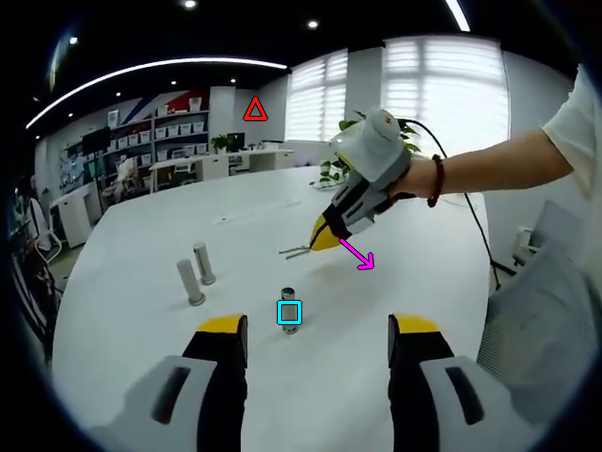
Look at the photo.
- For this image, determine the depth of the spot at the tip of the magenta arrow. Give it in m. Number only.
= 0.34
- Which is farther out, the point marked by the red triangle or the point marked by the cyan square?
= point marked by the red triangle
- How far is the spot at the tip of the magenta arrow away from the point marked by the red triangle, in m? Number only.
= 5.87
